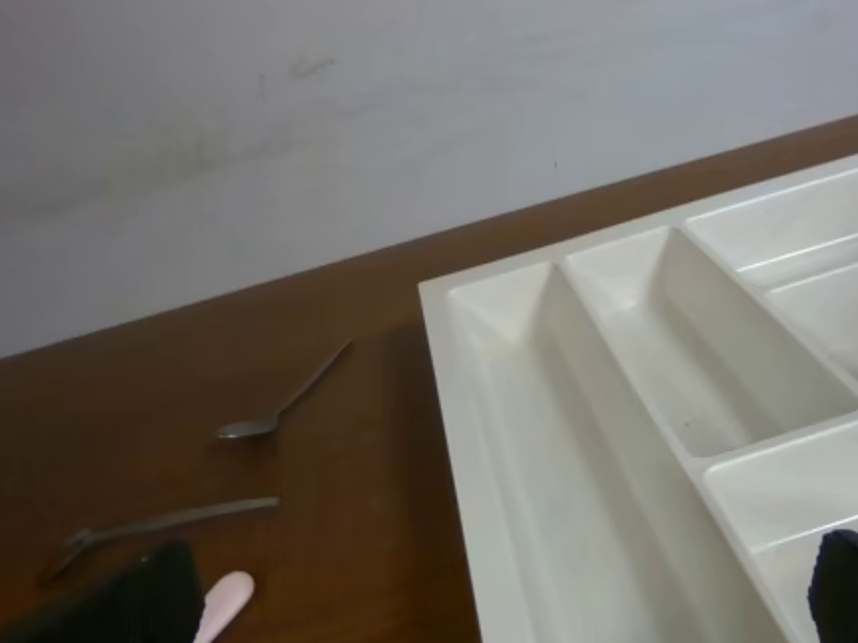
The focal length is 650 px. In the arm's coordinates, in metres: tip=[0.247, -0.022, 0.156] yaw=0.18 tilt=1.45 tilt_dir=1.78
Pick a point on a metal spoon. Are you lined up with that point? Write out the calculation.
Metal spoon: pixel (254, 428)
Spot straight below the gripper: below the image
Offset right in the image: about -0.207 m
Offset up in the image: about 0.258 m
Image right, in the arm's axes = (cos(yaw), sin(yaw)) = (cos(0.18), sin(0.18)) = (0.984, 0.179)
Image up, in the arm's axes = (-sin(yaw), cos(yaw)) = (-0.179, 0.984)
Move = offset right * image right + offset up * image up = -0.207 * (0.984, 0.179) + 0.258 * (-0.179, 0.984) = (-0.250, 0.217) m
Target = tip + move = (0.247, -0.022) + (-0.250, 0.217) = (-0.003, 0.195) m
Length of the move = sqrt((-0.250)^2 + 0.217^2) = 0.331 m
Lined up (within 0.02 m)? 0.331 >= 0.02, so no
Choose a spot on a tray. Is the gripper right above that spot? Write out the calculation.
Tray: pixel (809, 344)
Spot straight below the gripper: below the image
Offset right in the image: about 0.115 m
Offset up in the image: about 0.187 m
Image right, in the arm's axes = (cos(yaw), sin(yaw)) = (cos(0.18), sin(0.18)) = (0.984, 0.179)
Image up, in the arm's axes = (-sin(yaw), cos(yaw)) = (-0.179, 0.984)
Move = offset right * image right + offset up * image up = 0.115 * (0.984, 0.179) + 0.187 * (-0.179, 0.984) = (0.080, 0.205) m
Target = tip + move = (0.247, -0.022) + (0.080, 0.205) = (0.327, 0.183) m
Length of the move = sqrt(0.080^2 + 0.205^2) = 0.220 m
Lined up (within 0.02 m)? 0.220 >= 0.02, so no
